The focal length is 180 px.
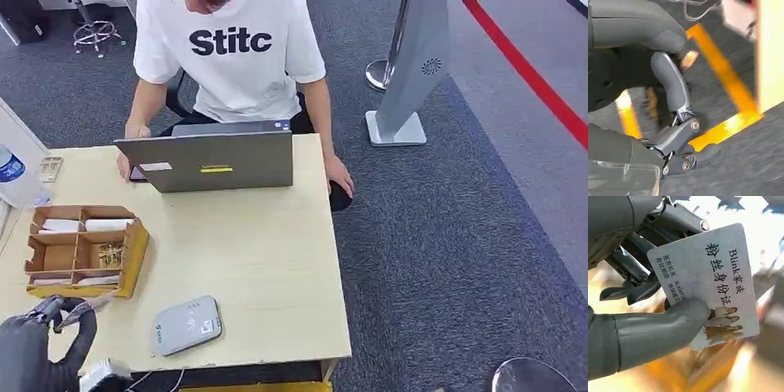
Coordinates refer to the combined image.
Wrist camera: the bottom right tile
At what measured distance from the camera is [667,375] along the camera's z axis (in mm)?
304

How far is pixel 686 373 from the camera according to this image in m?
0.28

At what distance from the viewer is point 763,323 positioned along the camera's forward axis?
0.42 m

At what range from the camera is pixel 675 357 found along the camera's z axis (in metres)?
0.29

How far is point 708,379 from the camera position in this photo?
12.16 inches

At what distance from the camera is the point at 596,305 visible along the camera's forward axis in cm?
62.7

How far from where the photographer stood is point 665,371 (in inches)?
12.06

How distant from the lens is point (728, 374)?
382mm
